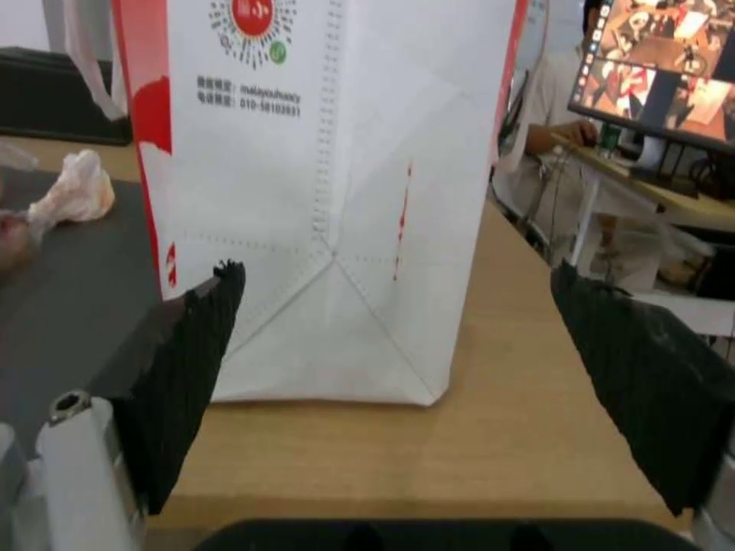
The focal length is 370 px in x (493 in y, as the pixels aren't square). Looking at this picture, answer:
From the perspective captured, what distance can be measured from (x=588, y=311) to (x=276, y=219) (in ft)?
0.570

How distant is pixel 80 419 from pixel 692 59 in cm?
138.4

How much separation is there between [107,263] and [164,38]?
9.90 inches

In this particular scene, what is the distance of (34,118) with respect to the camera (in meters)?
0.616

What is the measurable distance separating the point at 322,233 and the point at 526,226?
1.813 meters

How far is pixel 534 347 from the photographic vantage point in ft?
1.281

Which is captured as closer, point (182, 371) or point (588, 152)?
point (182, 371)

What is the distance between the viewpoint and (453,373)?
339 mm

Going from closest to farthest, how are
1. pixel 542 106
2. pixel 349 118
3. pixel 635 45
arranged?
pixel 349 118, pixel 635 45, pixel 542 106

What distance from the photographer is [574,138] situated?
145.4cm

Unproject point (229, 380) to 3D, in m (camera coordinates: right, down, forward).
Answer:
(-0.097, 0.054, 0.260)

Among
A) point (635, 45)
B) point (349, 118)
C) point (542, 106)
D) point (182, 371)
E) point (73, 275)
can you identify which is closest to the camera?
point (182, 371)

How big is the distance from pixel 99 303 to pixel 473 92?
33.6 centimetres

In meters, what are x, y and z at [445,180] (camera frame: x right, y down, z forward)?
(0.048, -0.046, 0.237)

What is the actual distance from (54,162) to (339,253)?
56.2cm

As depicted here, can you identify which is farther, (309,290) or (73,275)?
(73,275)

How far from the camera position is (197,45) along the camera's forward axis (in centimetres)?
20.1

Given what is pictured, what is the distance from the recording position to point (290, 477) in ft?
0.782

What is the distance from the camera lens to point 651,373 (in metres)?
0.085

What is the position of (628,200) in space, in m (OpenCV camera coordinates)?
(0.870, -0.196, 1.256)

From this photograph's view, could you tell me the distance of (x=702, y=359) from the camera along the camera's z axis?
0.259ft

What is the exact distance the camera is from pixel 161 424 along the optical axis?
0.259 ft

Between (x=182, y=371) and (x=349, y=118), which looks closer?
(x=182, y=371)
